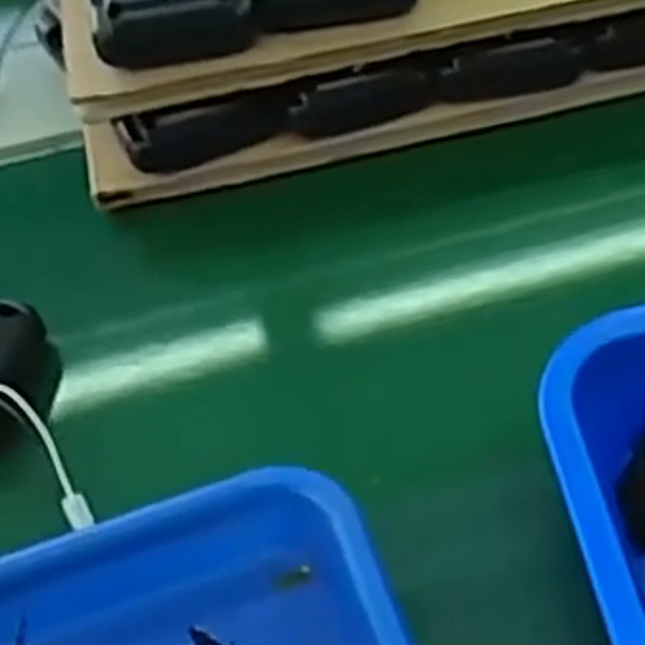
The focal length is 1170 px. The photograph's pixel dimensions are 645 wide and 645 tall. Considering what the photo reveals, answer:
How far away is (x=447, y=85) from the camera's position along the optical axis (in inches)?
21.73

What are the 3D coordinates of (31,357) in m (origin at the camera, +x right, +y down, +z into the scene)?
(-0.121, 0.015, 0.497)

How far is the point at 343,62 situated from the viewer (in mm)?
535

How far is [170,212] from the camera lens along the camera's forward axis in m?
0.57

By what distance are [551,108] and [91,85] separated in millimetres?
217

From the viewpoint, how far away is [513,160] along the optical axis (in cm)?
59.2

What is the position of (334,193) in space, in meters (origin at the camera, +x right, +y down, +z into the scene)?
(0.006, -0.064, 0.588)

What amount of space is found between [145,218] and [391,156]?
0.404ft

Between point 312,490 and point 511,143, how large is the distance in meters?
0.26

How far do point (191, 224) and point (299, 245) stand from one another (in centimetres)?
6.2

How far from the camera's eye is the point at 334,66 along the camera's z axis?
0.53m

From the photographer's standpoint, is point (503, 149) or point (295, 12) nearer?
point (295, 12)

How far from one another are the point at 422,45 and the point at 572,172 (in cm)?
11.4

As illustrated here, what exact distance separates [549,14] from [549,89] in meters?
0.04

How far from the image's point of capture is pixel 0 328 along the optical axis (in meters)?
0.48

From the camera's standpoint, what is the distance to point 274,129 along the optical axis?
1.793ft

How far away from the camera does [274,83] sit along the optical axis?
53.0 centimetres

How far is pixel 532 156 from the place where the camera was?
1.941ft

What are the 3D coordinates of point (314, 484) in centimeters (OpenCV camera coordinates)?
(-0.2, 5.5, 39.6)
